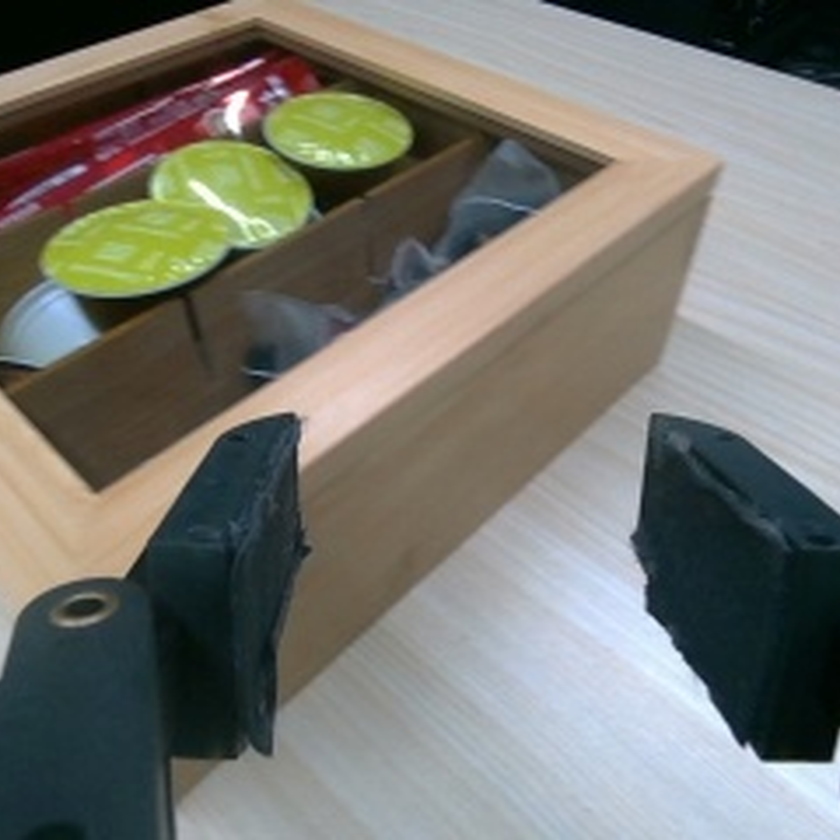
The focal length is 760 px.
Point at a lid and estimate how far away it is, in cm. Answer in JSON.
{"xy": [341, 131], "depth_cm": 27.7}
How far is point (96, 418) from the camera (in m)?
0.21
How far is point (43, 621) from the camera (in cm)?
6.4
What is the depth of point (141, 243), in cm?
21.8
